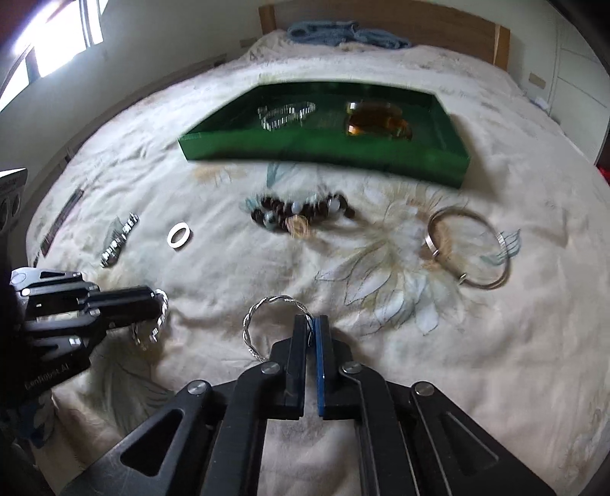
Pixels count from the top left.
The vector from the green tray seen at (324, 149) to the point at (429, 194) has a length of 9.6 cm.
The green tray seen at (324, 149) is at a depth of 18.8 cm.
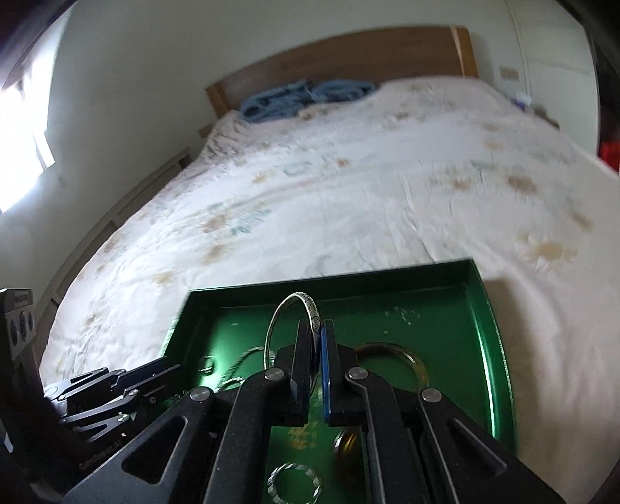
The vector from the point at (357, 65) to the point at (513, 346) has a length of 159.8 cm.
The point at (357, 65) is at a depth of 107.8 cm.
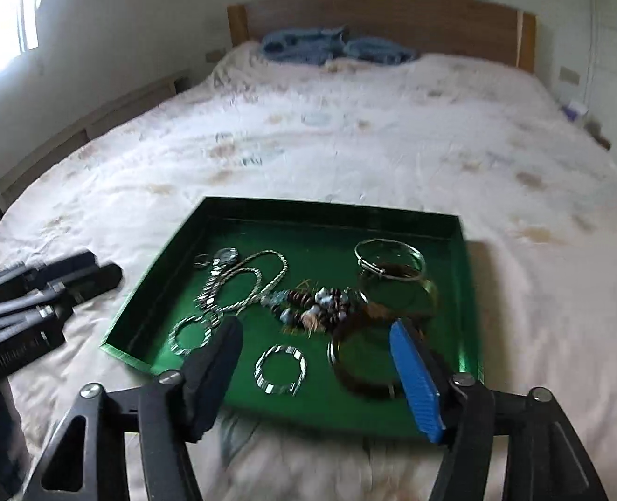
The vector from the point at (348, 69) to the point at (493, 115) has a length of 72.9 cm.
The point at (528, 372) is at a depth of 16.7 cm.
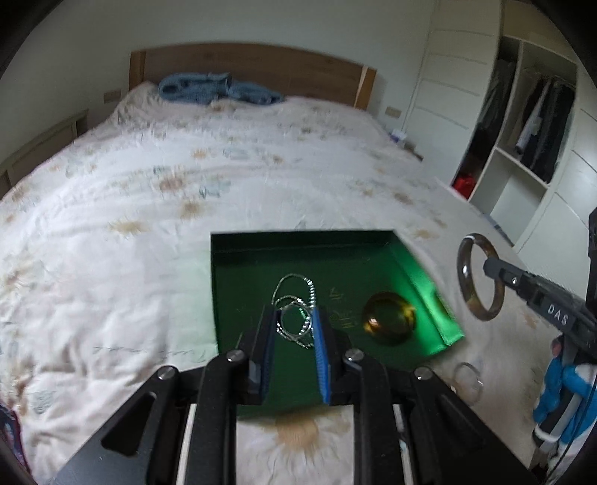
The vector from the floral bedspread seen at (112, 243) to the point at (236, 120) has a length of 88.1 cm.
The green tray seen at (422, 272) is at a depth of 31.5 cm.
